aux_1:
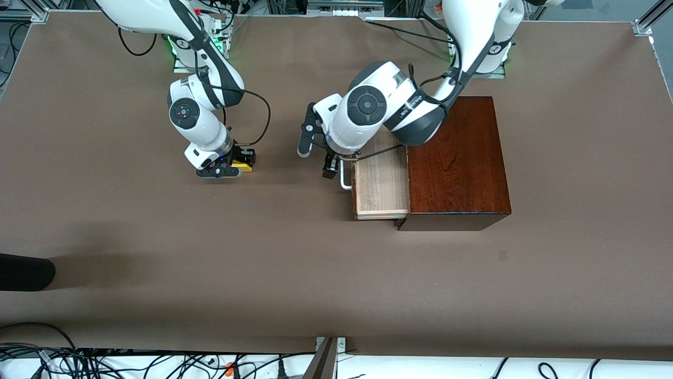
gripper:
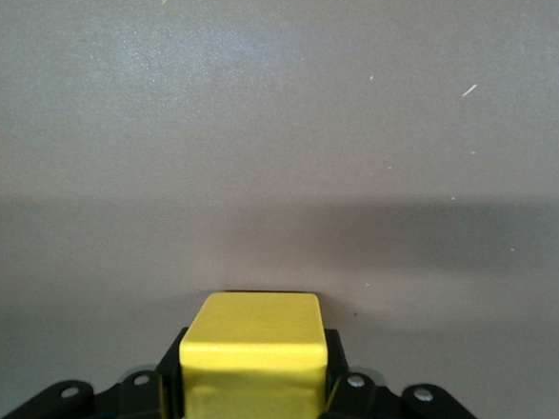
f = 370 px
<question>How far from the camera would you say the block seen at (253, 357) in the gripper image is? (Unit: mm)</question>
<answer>125 millimetres.</answer>
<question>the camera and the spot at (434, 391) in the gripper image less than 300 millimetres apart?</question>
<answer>Yep.</answer>
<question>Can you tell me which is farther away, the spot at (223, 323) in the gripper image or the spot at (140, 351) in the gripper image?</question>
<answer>The spot at (140, 351) in the gripper image.</answer>
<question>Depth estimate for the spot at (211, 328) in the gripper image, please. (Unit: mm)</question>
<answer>138 millimetres.</answer>
